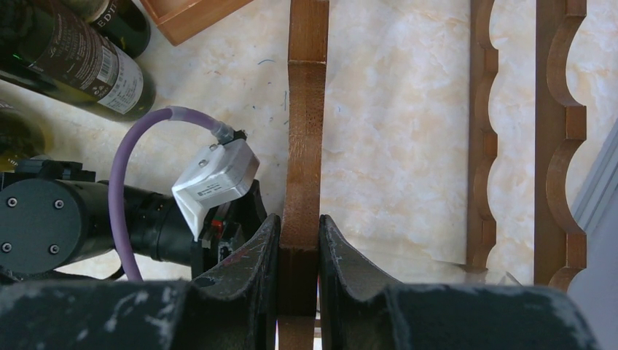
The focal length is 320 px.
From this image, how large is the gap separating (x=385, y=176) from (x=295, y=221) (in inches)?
10.80

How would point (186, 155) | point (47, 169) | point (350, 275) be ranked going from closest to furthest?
point (350, 275) → point (47, 169) → point (186, 155)

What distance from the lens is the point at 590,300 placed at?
0.380 metres

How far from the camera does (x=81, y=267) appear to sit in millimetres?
368

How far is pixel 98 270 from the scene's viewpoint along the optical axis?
1.209ft

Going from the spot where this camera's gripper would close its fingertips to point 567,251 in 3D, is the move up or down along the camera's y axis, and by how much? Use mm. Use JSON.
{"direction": "down", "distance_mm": 34}

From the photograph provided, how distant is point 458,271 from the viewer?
37.5 cm

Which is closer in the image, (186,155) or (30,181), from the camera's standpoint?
(30,181)

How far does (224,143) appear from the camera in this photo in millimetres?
229

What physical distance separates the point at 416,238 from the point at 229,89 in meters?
0.289

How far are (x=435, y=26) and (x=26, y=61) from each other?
413 millimetres

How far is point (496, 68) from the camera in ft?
1.162

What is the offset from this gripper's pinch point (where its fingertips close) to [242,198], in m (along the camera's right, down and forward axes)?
(-0.055, -0.002, 0.127)

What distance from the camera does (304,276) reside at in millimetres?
123

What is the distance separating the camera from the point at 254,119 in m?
0.382

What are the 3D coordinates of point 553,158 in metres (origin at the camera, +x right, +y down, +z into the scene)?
(0.190, -0.014, 0.243)

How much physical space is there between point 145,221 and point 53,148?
0.221 meters

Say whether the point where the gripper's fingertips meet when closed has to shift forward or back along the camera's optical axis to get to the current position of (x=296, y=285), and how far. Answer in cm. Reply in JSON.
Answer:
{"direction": "back", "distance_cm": 2.7}

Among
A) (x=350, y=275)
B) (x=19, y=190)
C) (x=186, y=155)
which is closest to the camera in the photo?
(x=350, y=275)

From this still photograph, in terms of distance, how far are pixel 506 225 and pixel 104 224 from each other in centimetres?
41.7

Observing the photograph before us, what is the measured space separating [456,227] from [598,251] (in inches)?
7.20

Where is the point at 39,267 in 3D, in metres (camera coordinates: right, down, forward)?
(-0.161, 0.054, 0.186)

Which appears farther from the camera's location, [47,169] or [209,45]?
[209,45]

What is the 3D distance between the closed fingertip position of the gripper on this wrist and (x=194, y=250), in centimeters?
12.8

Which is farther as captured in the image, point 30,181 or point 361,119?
point 361,119

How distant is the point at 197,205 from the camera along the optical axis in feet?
0.716

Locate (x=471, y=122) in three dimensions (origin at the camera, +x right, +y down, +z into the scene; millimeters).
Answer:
(198, -67, 382)
